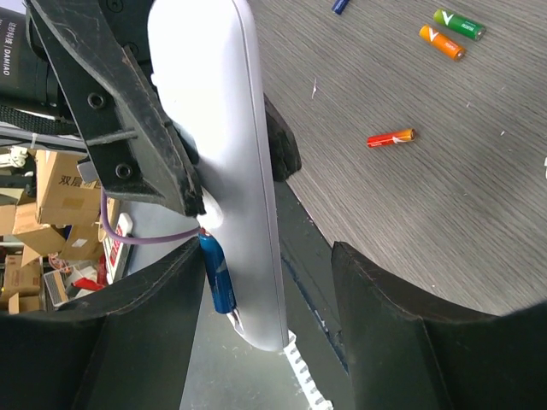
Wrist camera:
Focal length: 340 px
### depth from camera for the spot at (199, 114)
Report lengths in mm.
~86 millimetres

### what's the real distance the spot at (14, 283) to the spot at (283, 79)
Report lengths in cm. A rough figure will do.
~351 centimetres

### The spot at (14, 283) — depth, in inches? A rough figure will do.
~115 inches

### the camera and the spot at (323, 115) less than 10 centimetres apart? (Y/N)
N

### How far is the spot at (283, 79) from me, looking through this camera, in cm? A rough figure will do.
~41 centimetres

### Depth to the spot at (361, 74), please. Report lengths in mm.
~328 millimetres

